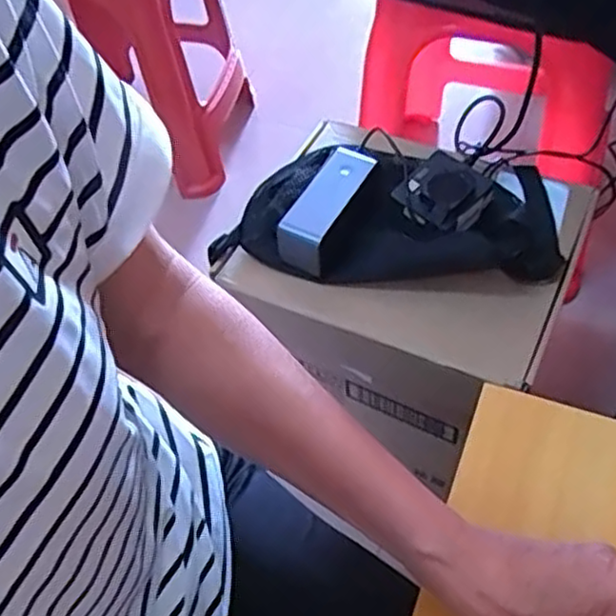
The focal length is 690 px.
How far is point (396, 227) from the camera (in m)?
0.657
